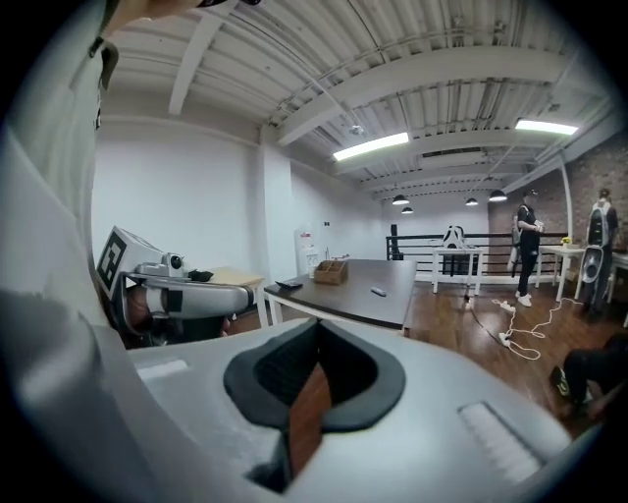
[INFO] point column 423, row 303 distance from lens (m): 1.84
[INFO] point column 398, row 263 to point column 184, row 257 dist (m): 2.30
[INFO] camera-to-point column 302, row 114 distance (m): 1.62
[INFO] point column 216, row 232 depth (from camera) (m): 1.67
